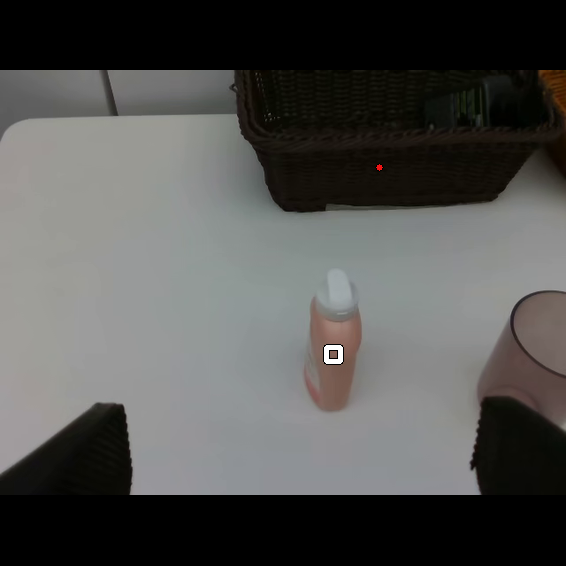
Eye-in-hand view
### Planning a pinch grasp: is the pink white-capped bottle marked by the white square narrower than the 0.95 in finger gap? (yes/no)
No

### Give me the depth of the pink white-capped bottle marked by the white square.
13.6 in

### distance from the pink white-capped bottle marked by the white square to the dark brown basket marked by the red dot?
8.3 in

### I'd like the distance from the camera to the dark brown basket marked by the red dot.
19.0 in

